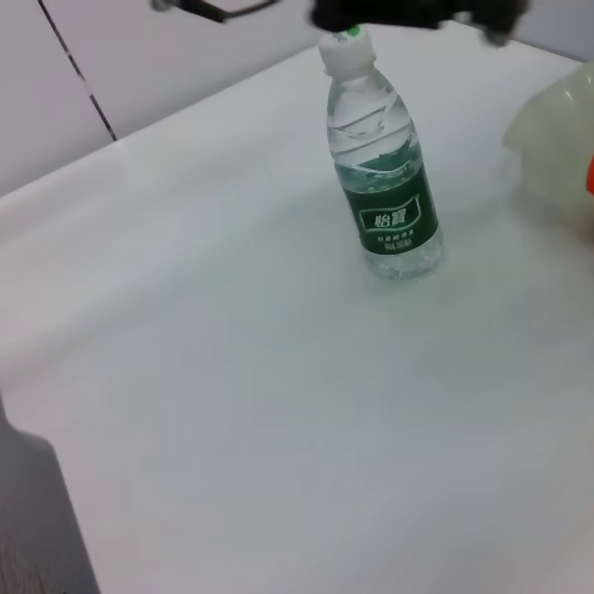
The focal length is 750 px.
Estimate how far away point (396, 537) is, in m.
0.396
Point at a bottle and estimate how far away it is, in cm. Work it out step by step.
Position in the image: (373, 142)
Edge pixels: (340, 32), (414, 277)
Size in pixels = √((414 − 340)² + (277 − 32)²) = 256 px
True size ≈ 17.7 cm
Depth = focal length × true size ÷ size in pixels = 750 × 17.7 ÷ 256 = 51.9 cm
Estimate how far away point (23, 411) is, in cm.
55.2
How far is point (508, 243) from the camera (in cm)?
55.8
